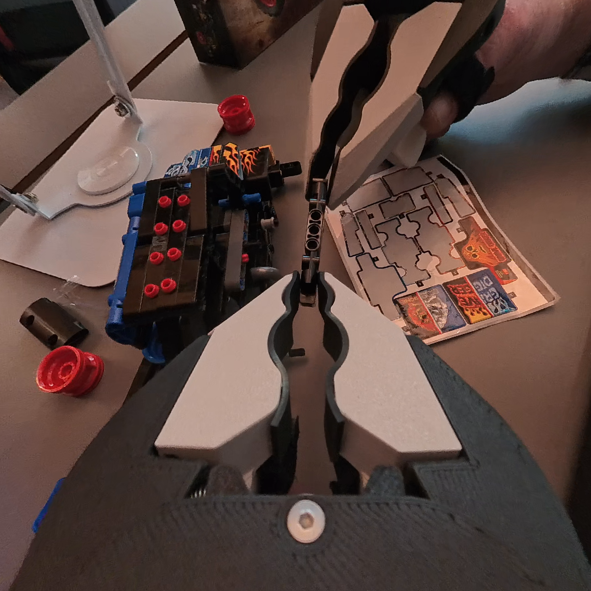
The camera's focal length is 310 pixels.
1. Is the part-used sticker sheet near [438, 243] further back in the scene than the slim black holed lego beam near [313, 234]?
yes
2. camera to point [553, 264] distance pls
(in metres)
0.19 m
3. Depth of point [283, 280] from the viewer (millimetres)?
124 mm
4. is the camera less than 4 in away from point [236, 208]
no
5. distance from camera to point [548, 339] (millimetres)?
167 mm
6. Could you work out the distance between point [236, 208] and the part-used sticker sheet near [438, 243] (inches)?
5 in
